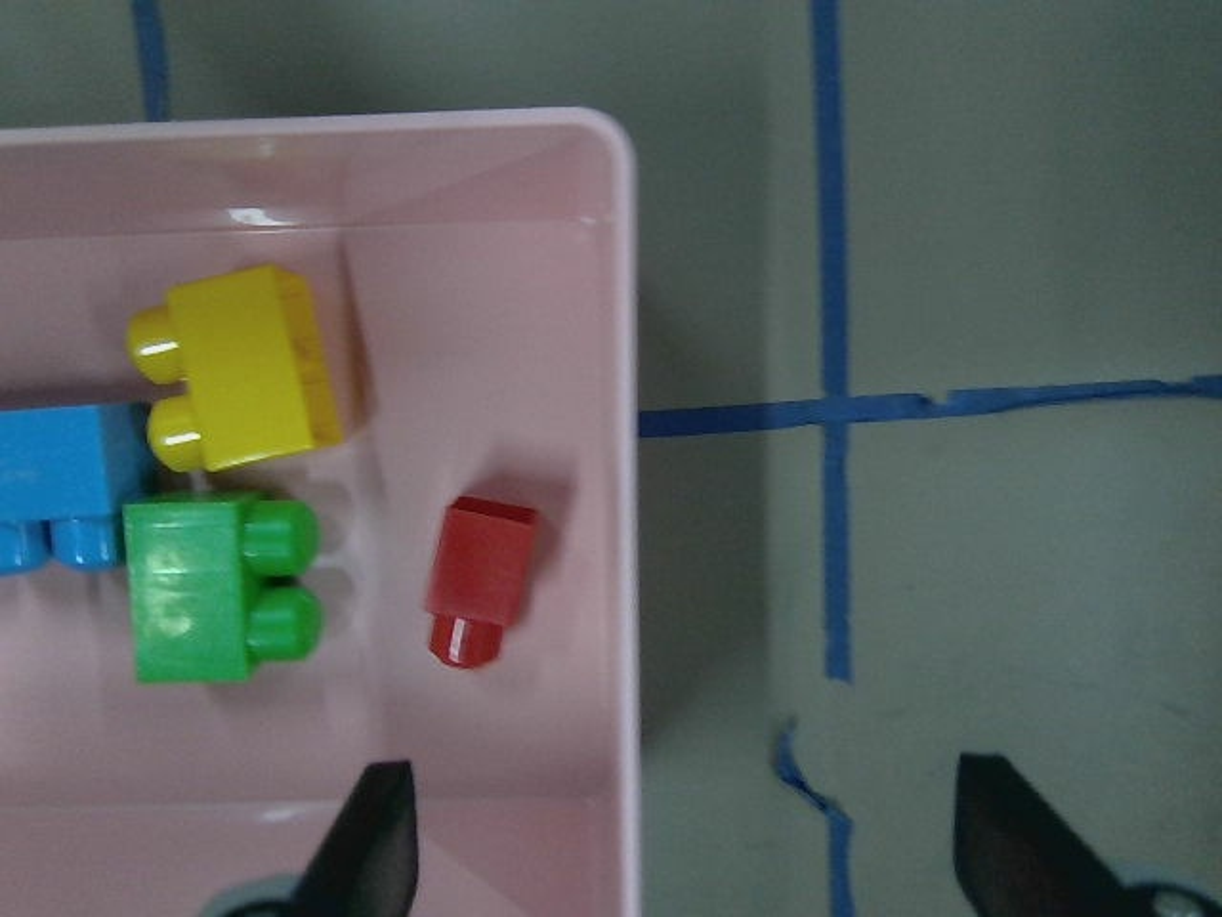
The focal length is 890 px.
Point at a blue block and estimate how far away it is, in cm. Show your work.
Position in the image: (73, 463)
Opposite edges: (72, 408), (80, 568)
Size in pixels = sqrt((80 - 72)**2 + (568 - 408)**2) = 160 px
Real size ~ 5.6 cm
Distance = focal length * real size / size in pixels = 890 * 5.6 / 160 = 31.1 cm
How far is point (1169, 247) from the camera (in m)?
0.322
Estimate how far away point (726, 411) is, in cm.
33.0
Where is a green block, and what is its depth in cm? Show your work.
Position in the image: (214, 616)
Opposite edges: (220, 494), (225, 681)
Size in pixels = sqrt((225 - 220)**2 + (681 - 494)**2) = 187 px
Real size ~ 6.5 cm
Distance = focal length * real size / size in pixels = 890 * 6.5 / 187 = 30.9 cm
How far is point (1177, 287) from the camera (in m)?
0.324
